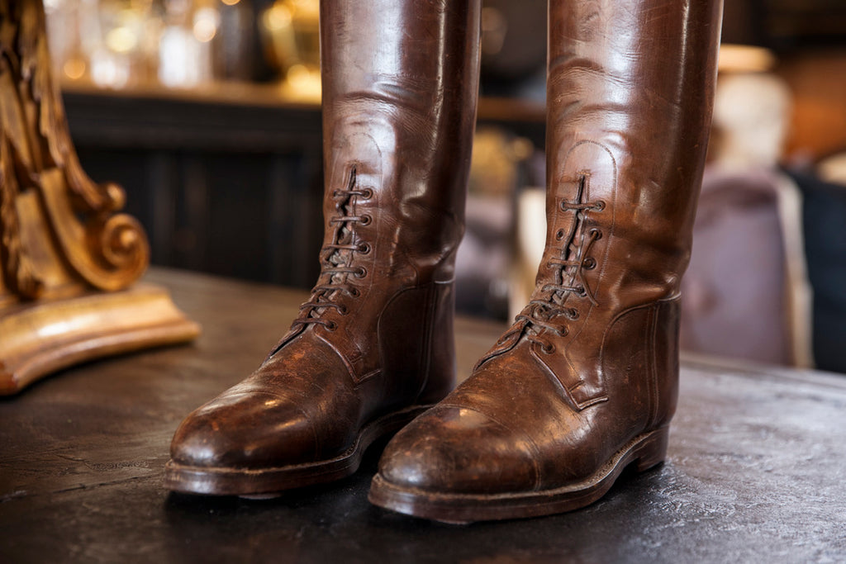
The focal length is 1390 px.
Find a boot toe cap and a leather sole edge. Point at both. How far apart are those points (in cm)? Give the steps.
Boot toe cap: at (460, 455), depth ≈ 102.2 cm
Leather sole edge: at (520, 500), depth ≈ 104.3 cm
Gap across the image ≈ 5.9 cm
Depth gap = 104.3 − 102.2 = 2.1 cm
Straight-line distance = √(gap across the image² + depth gap²) = √(5.9² + 2.1²) = 6.3 cm
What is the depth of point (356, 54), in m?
1.20
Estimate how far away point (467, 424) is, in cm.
104.9
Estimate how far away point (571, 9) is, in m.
1.14
